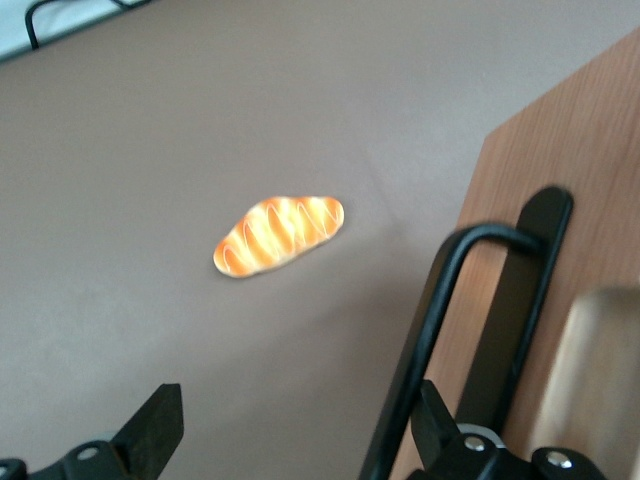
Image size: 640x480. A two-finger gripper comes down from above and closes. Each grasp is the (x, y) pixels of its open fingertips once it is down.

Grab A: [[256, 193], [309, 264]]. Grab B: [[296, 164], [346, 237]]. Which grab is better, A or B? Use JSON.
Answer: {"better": "A", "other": "slips"}

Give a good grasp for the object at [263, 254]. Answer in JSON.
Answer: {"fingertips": [[262, 194], [296, 269]]}

